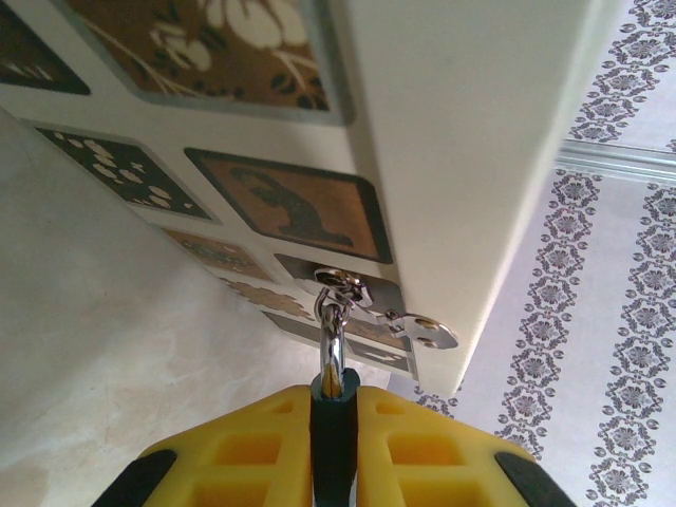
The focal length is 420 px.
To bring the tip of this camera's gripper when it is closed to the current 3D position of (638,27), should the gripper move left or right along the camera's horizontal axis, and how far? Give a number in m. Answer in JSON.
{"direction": "right", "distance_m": 0.340}

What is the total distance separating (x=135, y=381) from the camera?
117 mm

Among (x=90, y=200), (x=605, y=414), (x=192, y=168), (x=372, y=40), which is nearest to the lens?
(x=372, y=40)

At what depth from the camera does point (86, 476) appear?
10.7 centimetres

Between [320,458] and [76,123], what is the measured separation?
0.246 feet

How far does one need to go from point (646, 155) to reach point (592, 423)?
1.381 ft

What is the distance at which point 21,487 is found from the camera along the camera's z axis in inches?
3.58

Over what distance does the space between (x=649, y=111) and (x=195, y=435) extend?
71.7cm

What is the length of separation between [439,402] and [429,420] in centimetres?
64.0

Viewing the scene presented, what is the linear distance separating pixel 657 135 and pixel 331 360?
73.6 centimetres

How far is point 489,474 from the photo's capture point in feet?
0.191

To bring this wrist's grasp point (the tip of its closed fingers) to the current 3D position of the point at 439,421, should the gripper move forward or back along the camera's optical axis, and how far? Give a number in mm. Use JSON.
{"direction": "back", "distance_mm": 20}

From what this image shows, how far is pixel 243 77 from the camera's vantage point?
0.041 meters

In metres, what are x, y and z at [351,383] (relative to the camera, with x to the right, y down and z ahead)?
(0.004, 0.027, 0.088)

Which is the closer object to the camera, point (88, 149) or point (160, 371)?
point (88, 149)

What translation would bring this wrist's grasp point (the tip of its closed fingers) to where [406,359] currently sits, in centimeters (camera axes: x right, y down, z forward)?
(2.4, 0.0, 4.3)

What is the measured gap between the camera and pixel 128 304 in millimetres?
107

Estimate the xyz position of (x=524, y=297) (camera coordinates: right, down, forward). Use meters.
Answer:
(0.313, 0.065, 0.670)

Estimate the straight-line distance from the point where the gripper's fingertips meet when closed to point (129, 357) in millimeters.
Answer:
59

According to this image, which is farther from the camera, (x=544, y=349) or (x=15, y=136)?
(x=544, y=349)

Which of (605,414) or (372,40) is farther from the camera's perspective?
(605,414)

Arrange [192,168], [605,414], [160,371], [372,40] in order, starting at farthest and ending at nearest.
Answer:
[605,414]
[160,371]
[192,168]
[372,40]

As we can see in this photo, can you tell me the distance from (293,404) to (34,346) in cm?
5.6

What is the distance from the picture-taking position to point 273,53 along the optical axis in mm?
37

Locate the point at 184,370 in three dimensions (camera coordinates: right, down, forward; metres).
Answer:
(-0.048, 0.037, 0.137)

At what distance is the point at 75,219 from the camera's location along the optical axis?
8.8cm

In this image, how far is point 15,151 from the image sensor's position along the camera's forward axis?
74 millimetres
